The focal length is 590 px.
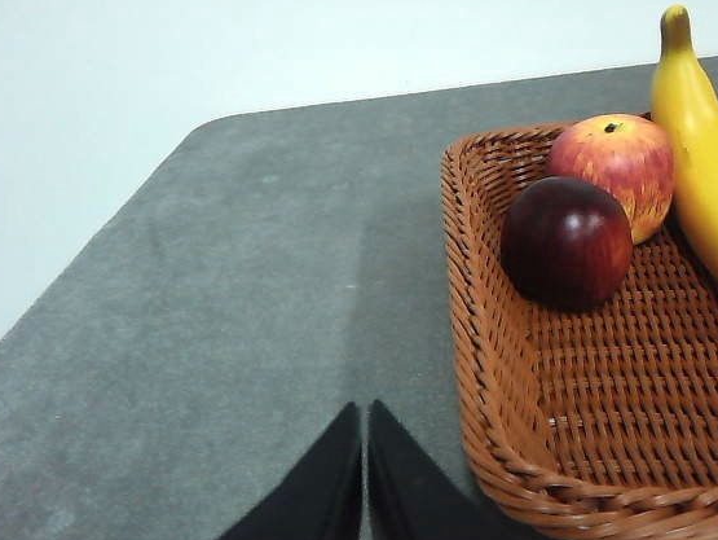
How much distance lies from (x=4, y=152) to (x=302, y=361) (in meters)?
0.651

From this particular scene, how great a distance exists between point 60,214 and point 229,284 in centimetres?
52.2

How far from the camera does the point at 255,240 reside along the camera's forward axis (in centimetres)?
45.7

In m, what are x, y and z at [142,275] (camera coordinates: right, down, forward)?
(-0.159, 0.004, 0.436)

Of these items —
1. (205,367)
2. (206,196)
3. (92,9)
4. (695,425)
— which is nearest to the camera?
(695,425)

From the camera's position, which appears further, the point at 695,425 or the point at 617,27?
the point at 617,27

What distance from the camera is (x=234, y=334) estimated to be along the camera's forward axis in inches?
14.03

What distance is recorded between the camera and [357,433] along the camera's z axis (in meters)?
0.107

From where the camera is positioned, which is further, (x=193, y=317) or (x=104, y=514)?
(x=193, y=317)

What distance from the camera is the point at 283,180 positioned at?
0.549 metres

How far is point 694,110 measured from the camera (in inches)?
12.73

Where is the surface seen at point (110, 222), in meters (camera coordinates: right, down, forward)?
(-0.222, -0.043, 0.531)

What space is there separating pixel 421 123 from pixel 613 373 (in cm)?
41.5

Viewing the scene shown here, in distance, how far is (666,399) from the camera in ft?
0.828

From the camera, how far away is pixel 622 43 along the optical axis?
664 mm

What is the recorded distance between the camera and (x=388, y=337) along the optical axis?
33.1 centimetres

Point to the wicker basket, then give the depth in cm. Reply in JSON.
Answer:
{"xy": [563, 486], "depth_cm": 16.9}

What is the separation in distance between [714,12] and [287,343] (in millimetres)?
611
